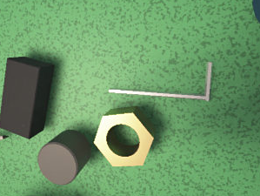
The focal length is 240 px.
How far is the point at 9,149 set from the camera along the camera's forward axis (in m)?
0.22

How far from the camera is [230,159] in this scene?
18.2 centimetres

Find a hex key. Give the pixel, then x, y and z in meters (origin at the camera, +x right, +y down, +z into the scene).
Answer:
(174, 94), at (0.031, -0.003, 0.176)

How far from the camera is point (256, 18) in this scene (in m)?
0.16

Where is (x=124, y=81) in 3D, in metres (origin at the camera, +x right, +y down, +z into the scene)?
(-0.005, -0.013, 0.184)

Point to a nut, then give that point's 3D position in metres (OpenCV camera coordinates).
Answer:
[117,147], at (-0.011, 0.038, 0.186)

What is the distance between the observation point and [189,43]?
0.556 ft

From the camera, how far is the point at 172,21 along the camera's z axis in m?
0.17

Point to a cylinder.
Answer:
(64,157)

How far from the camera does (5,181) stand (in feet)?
0.76

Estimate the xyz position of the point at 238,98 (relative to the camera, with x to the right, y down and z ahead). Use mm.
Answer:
(72, 0, 172)

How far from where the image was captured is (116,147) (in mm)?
185

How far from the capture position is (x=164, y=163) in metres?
0.19

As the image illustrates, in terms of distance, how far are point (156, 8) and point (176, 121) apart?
8.4cm

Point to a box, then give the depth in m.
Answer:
(25, 96), 0.178 m
